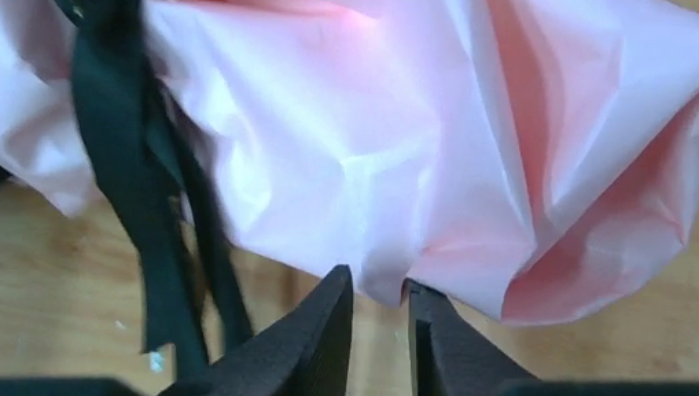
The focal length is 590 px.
pixel of the ribbon = (118, 114)
depth of pixel (591, 84) (m) = 0.118
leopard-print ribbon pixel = Not visible.
